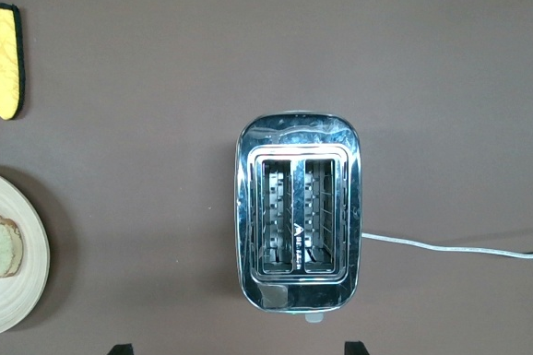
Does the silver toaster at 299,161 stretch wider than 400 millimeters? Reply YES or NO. NO
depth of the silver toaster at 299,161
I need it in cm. approximately 43 centimeters
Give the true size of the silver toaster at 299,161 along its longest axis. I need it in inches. approximately 10 inches
